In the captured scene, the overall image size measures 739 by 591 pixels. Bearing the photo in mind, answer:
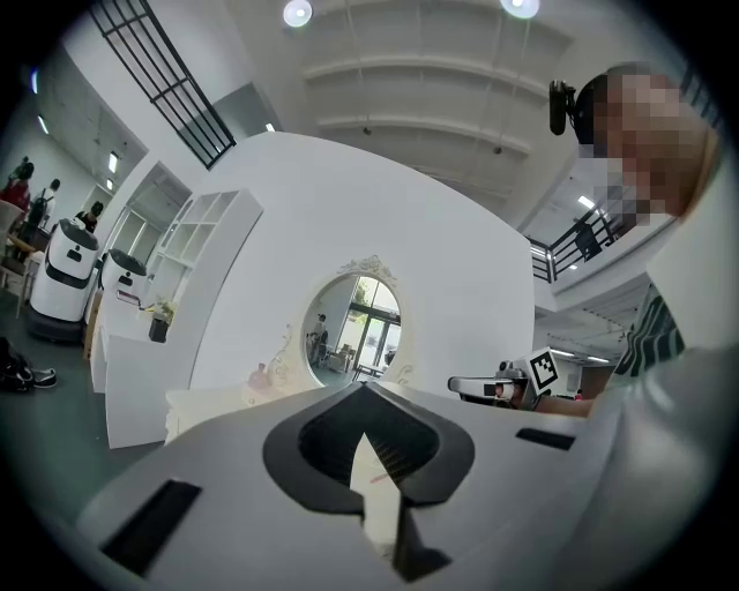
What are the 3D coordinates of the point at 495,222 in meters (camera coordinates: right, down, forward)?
(0.786, -0.456, 0.881)

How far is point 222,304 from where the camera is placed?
96.1 centimetres

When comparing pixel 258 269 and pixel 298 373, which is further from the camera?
pixel 258 269

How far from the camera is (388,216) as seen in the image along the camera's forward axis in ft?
3.190

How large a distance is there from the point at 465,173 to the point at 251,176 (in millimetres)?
4304

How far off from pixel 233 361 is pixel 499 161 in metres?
5.331

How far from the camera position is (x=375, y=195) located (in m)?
1.046

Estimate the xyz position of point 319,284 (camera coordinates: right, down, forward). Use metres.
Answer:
(-0.239, -0.059, 0.846)

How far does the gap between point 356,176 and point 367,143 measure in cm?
386.8

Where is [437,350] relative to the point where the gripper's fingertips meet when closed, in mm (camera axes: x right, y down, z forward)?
(288, 177, 587)

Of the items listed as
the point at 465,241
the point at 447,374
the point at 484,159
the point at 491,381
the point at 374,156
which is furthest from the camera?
the point at 484,159

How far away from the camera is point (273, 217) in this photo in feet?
3.714

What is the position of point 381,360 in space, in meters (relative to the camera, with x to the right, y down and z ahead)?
(0.061, 0.278, 0.725)

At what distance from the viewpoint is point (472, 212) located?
3.009 ft

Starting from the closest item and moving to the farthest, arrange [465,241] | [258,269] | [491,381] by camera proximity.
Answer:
[491,381] → [465,241] → [258,269]

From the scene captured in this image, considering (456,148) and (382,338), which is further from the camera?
(456,148)

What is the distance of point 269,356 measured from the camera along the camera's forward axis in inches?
31.32

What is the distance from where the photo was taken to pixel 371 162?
118.3cm

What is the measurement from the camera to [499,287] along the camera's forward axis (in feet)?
2.468

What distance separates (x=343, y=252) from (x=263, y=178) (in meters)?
1.331

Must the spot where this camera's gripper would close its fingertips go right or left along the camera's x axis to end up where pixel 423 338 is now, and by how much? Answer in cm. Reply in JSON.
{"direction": "right", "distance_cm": 23.1}

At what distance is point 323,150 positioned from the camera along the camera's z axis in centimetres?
135.9

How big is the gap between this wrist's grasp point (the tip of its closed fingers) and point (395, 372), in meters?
0.639

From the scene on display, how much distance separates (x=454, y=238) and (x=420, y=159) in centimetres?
407.4

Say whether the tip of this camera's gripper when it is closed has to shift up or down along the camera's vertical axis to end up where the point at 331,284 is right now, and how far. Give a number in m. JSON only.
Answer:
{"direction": "up", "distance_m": 0.112}

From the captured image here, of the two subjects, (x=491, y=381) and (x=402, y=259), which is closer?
(x=491, y=381)

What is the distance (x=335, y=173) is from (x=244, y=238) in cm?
84.9
